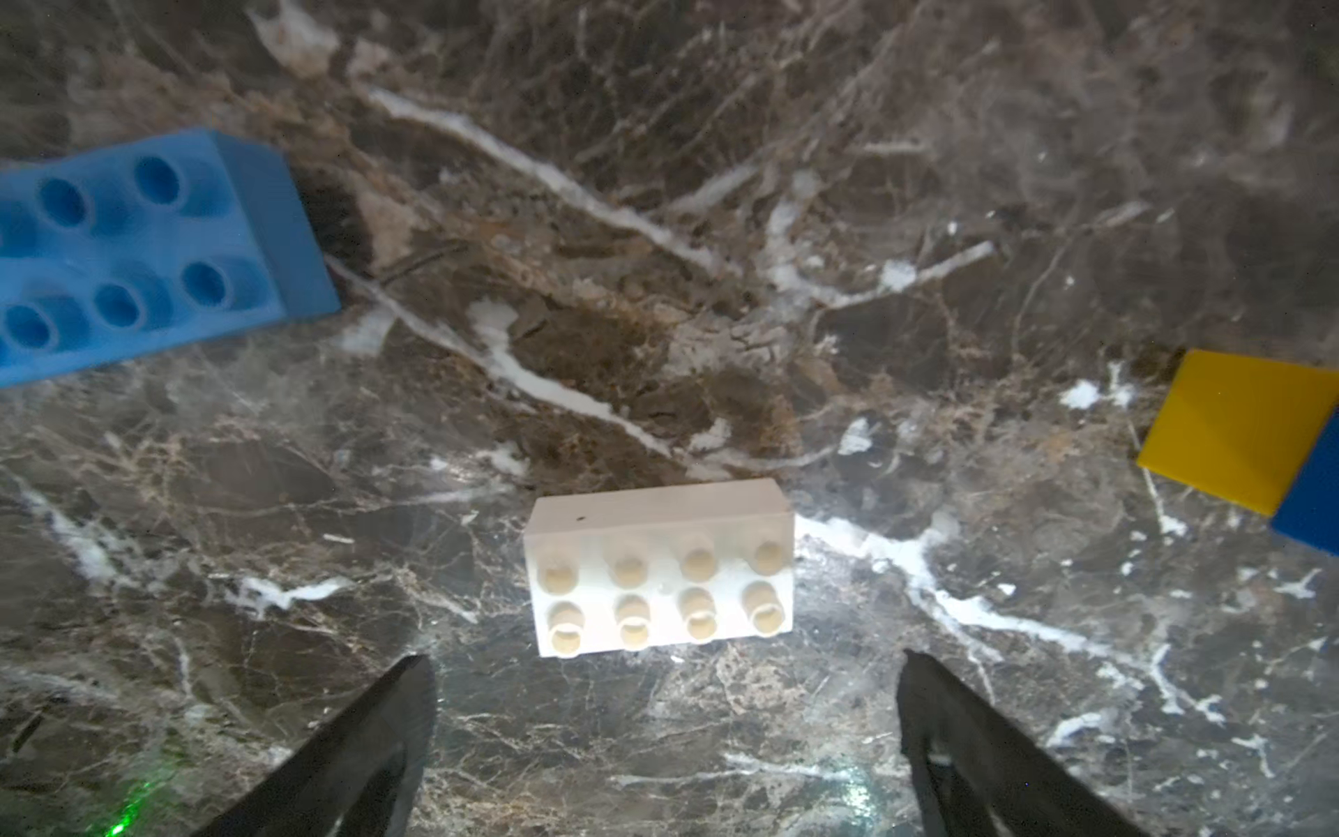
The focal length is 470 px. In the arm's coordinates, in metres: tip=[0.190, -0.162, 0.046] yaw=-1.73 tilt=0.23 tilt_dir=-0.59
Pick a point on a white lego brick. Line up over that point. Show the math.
White lego brick: pixel (648, 565)
Where the gripper would land: (657, 618)
Error right in the picture ~ -0.002 m
Error up in the picture ~ 0.014 m
Picture right, in the arm's axes = (cos(yaw), sin(yaw)) = (cos(-1.73), sin(-1.73)) = (-0.159, -0.987)
Picture up, in the arm's axes = (-sin(yaw), cos(yaw)) = (0.987, -0.159)
Move = error right * picture right + error up * picture up = -0.002 * (-0.159, -0.987) + 0.014 * (0.987, -0.159) = (0.014, 0.000) m
Target = tip + move = (0.190, -0.162) + (0.014, 0.000) = (0.204, -0.162) m
Distance to move = sqrt(0.014**2 + 0.000**2) = 0.014 m
Lined up already (within 0.02 m)? 0.014 < 0.02, so yes
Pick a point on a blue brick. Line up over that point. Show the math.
Blue brick: pixel (160, 248)
Where the gripper would land: (657, 618)
Error right in the picture ~ -0.090 m
Error up in the picture ~ 0.080 m
Picture right, in the arm's axes = (cos(yaw), sin(yaw)) = (cos(-1.73), sin(-1.73)) = (-0.159, -0.987)
Picture up, in the arm's axes = (-sin(yaw), cos(yaw)) = (0.987, -0.159)
Move = error right * picture right + error up * picture up = -0.090 * (-0.159, -0.987) + 0.080 * (0.987, -0.159) = (0.093, 0.076) m
Target = tip + move = (0.190, -0.162) + (0.093, 0.076) = (0.283, -0.086) m
Distance to move = sqrt(0.093**2 + 0.076**2) = 0.120 m
Lined up already (within 0.02 m)? 0.120 >= 0.02, so no
